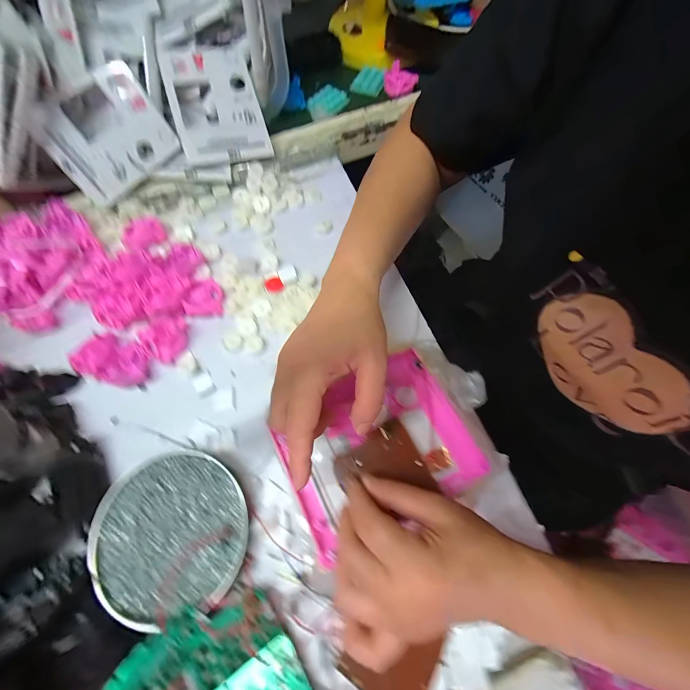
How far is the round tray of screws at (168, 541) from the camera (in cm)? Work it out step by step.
Edges: (156, 455), (156, 633)
Actual span ~ 16.5 cm
Apparent span = 633 - 455 = 178 px
Focal length ~ 300 px
Distance from the camera = focal length * actual span / apparent span = 300 * 16.5 / 178 = 27.8 cm
